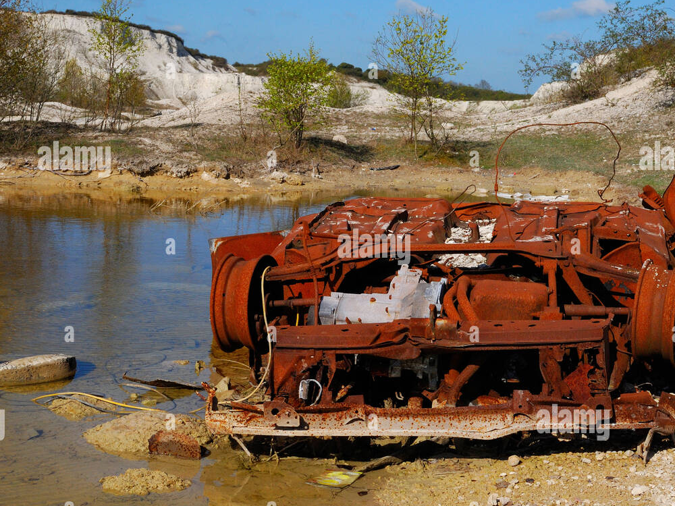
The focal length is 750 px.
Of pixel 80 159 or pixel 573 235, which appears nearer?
pixel 573 235

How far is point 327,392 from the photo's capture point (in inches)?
215

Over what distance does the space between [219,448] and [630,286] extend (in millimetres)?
3669

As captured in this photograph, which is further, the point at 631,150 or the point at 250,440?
the point at 631,150

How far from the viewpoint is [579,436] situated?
5.67 m

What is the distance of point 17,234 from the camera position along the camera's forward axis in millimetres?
15097

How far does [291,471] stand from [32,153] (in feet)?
75.7

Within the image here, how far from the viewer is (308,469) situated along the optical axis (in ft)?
18.6

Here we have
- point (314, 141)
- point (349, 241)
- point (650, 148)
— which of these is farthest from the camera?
point (314, 141)

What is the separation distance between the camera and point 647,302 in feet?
17.0

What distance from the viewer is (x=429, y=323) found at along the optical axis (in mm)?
5238

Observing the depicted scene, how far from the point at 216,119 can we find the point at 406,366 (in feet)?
91.1

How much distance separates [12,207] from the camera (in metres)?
18.7

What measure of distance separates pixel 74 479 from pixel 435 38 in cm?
2456

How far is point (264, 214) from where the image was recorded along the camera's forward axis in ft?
62.8

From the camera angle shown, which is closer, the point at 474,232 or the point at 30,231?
the point at 474,232

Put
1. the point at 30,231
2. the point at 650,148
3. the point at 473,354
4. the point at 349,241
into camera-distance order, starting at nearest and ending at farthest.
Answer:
the point at 473,354 < the point at 349,241 < the point at 30,231 < the point at 650,148

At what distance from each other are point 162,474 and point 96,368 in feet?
9.22

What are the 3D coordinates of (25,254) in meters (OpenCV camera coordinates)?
(-5.43, 0.04, 13.34)

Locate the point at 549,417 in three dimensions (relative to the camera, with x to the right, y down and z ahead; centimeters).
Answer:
(141, 110, 488)

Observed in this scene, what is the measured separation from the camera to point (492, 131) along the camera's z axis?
31709mm

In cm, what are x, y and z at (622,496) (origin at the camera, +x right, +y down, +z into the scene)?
(184, 157, 470)

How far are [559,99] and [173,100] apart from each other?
94.7 feet
